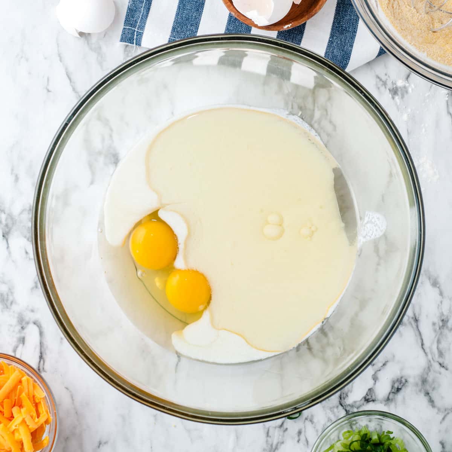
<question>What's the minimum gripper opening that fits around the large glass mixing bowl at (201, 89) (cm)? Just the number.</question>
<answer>26.0</answer>
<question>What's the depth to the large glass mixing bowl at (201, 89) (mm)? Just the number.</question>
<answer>484</answer>
